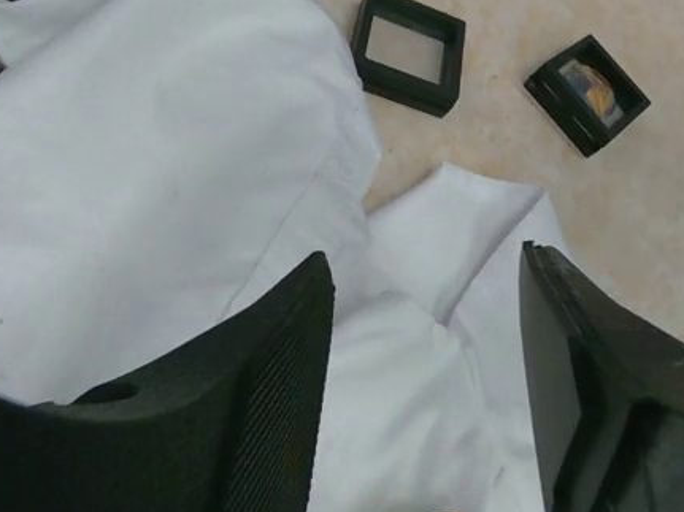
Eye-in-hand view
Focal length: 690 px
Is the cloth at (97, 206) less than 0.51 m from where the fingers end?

yes

